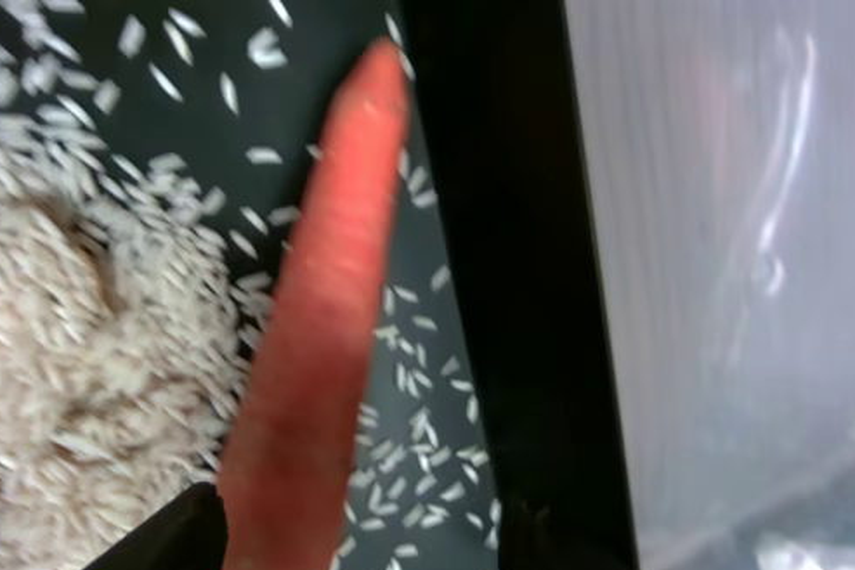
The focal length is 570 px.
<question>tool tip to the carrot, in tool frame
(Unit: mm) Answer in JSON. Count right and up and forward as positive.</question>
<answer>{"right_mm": -13, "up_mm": 1, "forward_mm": 17}</answer>
